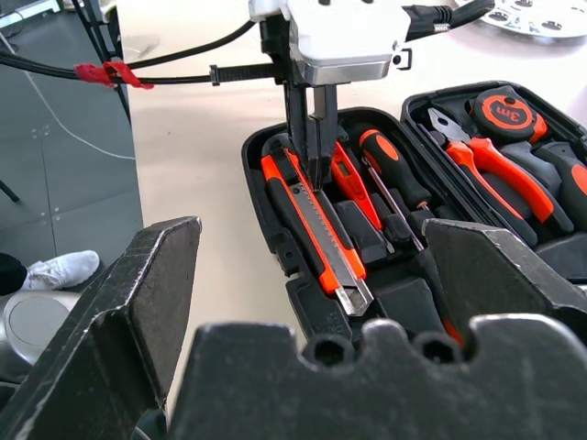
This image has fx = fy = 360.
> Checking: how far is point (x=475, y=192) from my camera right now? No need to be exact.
0.26 m.
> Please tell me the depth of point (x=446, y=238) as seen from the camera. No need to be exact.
0.09 m.
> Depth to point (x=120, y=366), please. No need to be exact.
0.06 m.
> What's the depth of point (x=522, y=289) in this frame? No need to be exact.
0.06 m.
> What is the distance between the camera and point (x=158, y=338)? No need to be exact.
0.07 m.
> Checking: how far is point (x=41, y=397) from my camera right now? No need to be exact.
0.05 m.
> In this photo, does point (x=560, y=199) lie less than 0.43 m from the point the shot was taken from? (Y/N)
Y.
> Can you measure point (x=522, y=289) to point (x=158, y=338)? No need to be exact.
0.07 m.
